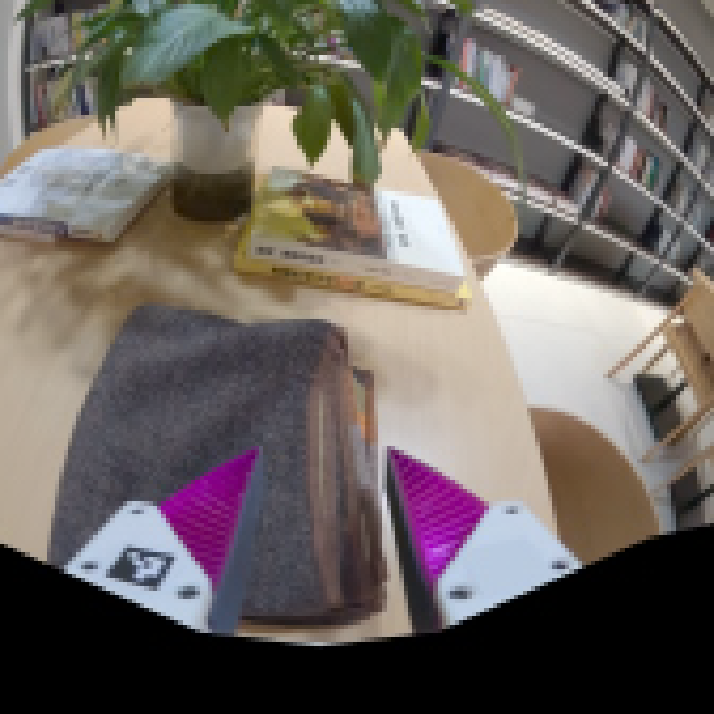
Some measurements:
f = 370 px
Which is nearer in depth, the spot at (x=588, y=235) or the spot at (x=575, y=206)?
spot at (x=575, y=206)

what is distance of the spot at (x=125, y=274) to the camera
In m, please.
0.286

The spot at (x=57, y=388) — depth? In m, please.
0.203

